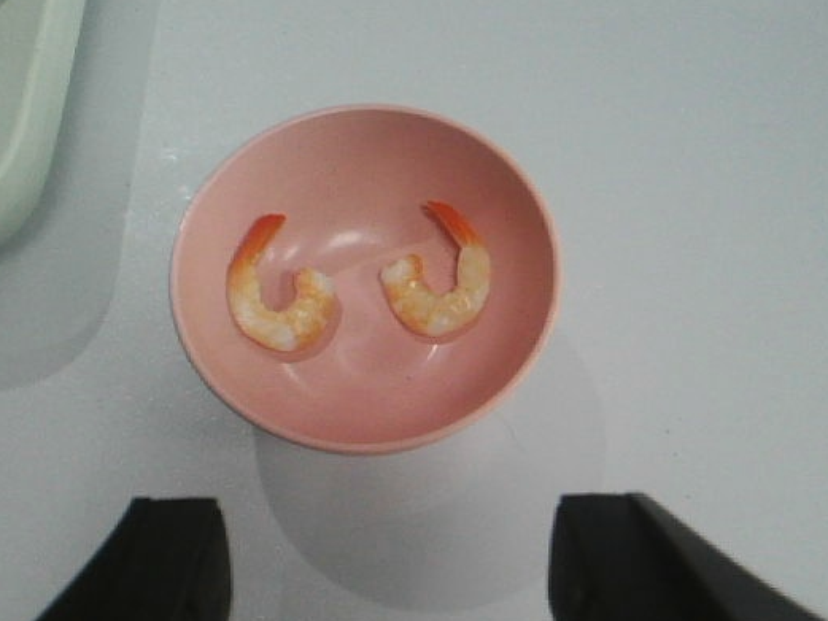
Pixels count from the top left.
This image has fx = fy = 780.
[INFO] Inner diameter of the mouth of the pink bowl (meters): 0.129
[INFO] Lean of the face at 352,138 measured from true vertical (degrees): 22
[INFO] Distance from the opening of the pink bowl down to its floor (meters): 0.054
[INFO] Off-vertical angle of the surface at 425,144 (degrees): 22
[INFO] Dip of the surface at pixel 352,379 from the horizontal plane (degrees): 3
